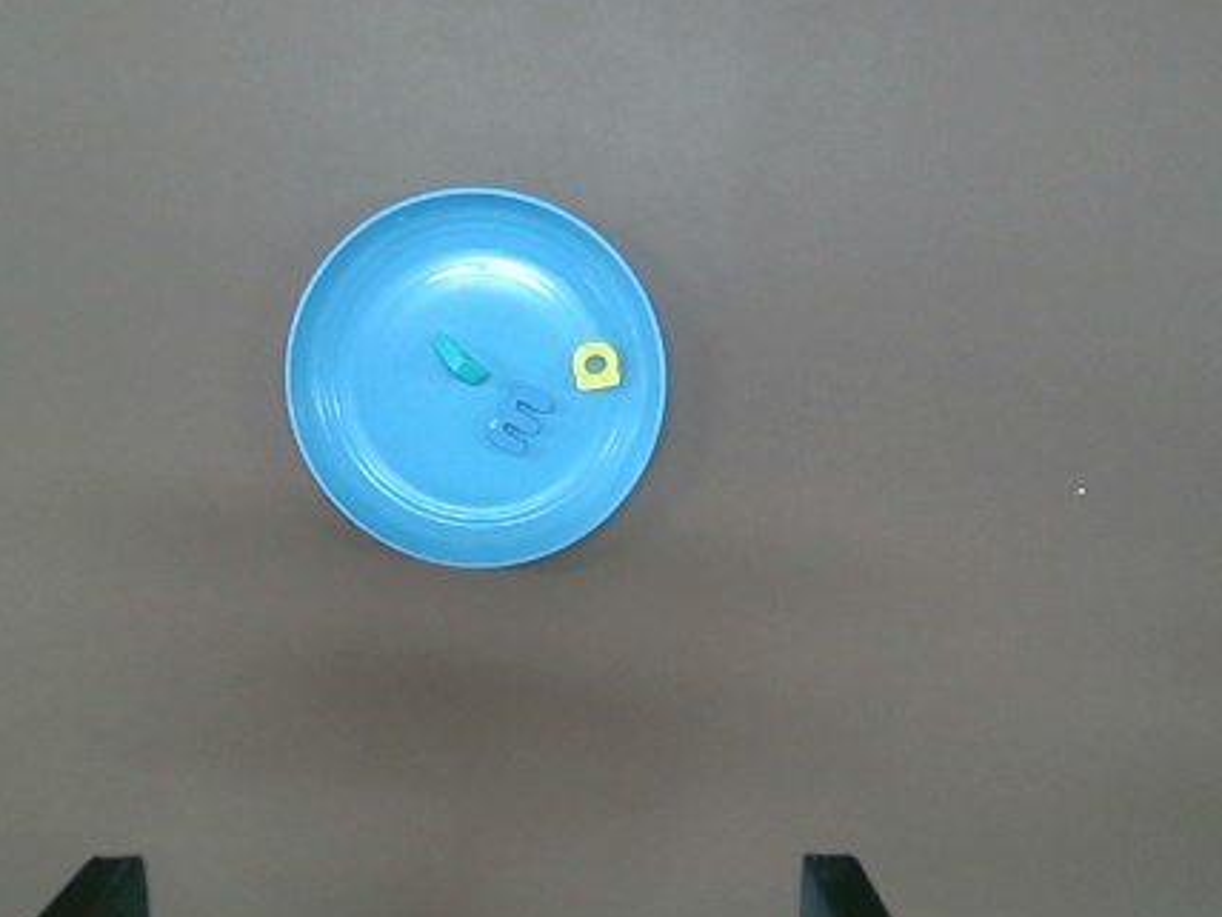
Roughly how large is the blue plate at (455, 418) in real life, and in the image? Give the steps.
True span ≈ 19.7 cm
Edges: (286, 378), (666, 378)
Span in the image = 666 - 286 = 380 px
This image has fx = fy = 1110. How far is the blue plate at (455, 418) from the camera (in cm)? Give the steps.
Distance = focal length · true span / span in the image = 1110 · 19.7 / 380 = 57.5 cm
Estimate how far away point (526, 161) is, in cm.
57.8
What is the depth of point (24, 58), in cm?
56.9
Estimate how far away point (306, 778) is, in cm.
63.4
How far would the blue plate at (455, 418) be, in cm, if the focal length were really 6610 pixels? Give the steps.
Distance = focal length · true span / span in the image = 6610 · 19.7 / 380 = 342.7 cm
